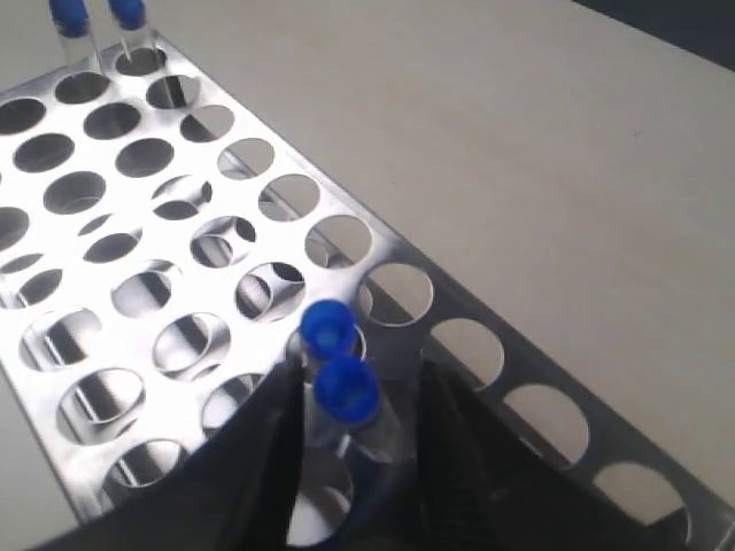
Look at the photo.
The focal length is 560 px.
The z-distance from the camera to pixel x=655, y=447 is 0.133 metres.
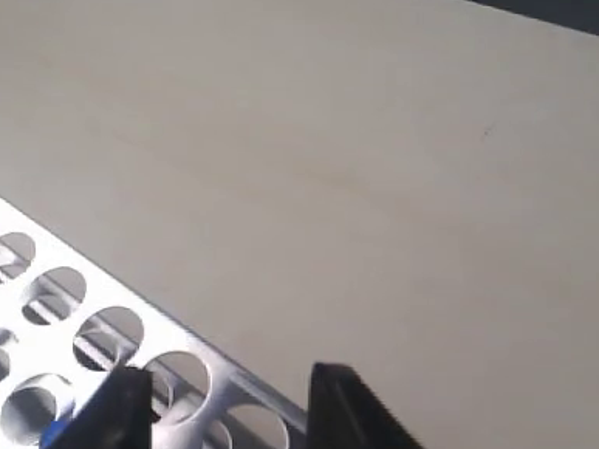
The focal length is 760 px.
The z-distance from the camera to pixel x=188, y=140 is 0.405 metres.
